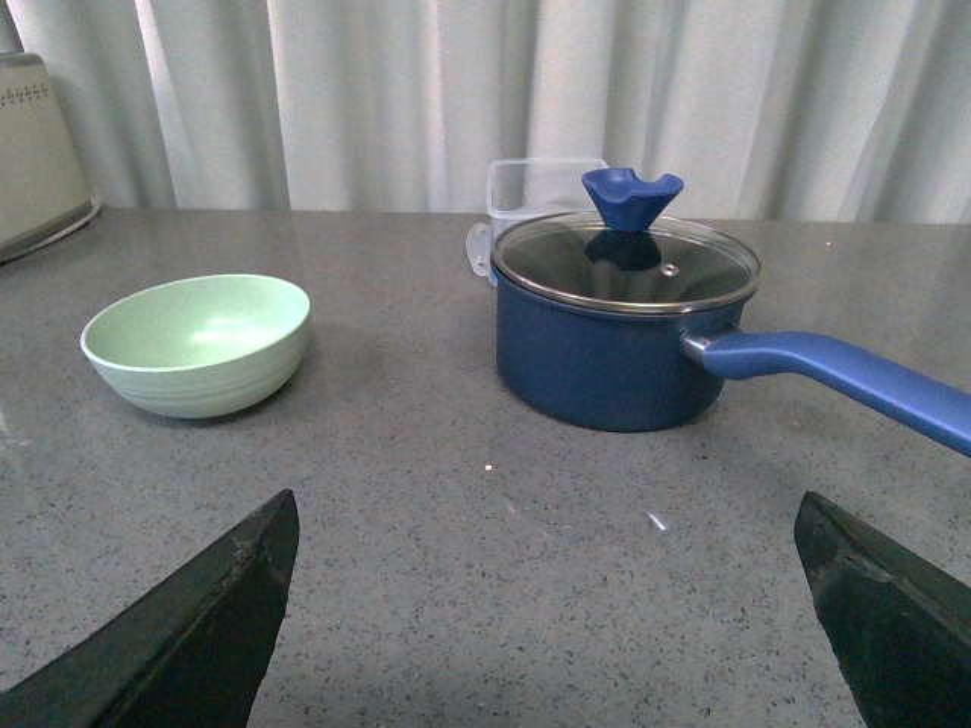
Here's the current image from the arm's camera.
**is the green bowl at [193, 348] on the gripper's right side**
No

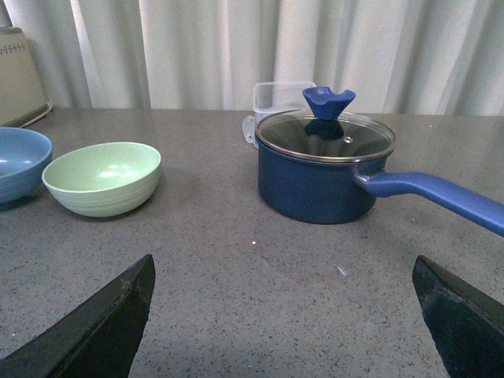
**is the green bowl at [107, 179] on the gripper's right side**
No

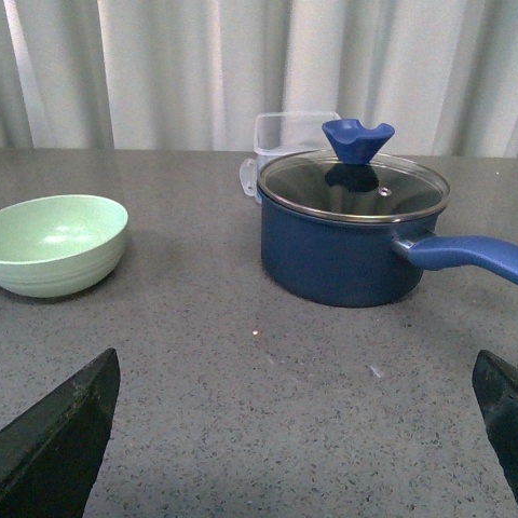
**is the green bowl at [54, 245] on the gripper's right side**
No

